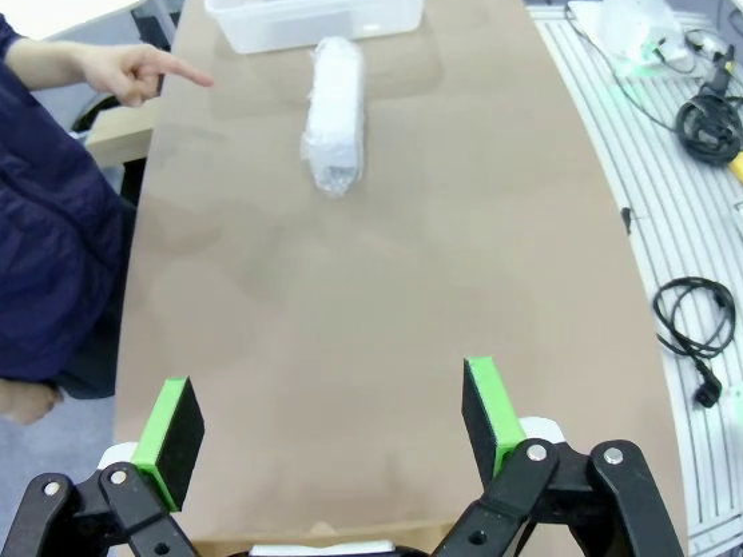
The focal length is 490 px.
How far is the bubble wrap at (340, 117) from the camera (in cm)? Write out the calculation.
Actual size ≈ 6.4 cm
Edges: (307, 116), (363, 118)
Size in the image = √((363 − 307)² + (118 − 116)²) = 56 px
Distance = focal length × actual size / size in the image = 490 × 6.4 / 56 = 56.0 cm
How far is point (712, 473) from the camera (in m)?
0.454
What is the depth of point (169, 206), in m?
0.596
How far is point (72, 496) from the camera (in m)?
0.090
